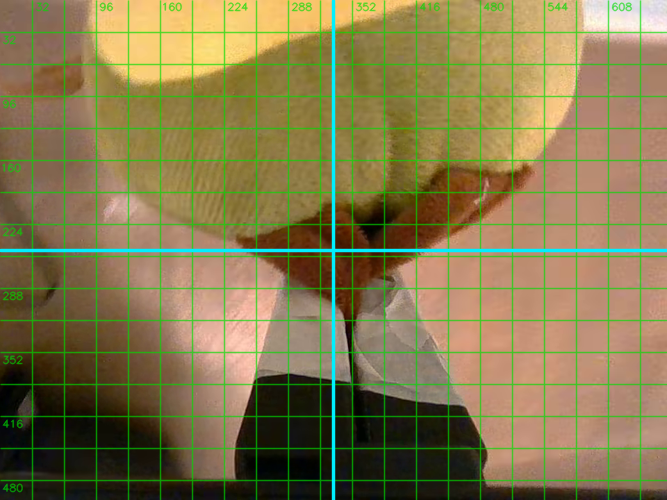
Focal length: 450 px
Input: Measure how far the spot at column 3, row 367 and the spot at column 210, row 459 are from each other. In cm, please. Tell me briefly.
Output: Straight line: 37.1 centimeters.
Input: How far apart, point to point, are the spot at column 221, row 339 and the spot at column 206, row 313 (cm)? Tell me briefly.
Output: They're about 5.3 centimeters apart.
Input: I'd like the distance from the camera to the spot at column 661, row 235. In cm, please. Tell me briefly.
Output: 90.9 centimeters.
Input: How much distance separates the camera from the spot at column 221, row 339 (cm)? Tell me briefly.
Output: Roughly 71.9 centimeters from the viewpoint.
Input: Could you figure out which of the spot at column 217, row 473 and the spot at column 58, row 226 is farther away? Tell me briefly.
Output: The spot at column 217, row 473 lies farther out.
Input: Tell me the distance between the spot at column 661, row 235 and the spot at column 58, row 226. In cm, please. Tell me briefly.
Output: I'd say 106.7 centimeters.
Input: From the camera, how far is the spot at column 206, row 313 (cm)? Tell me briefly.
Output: It's roughly 70.0 centimeters from the lens.
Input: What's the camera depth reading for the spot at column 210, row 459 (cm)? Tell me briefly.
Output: The depth is 77.4 centimeters.
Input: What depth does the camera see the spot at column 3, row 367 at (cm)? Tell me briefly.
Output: Around 63.3 centimeters.
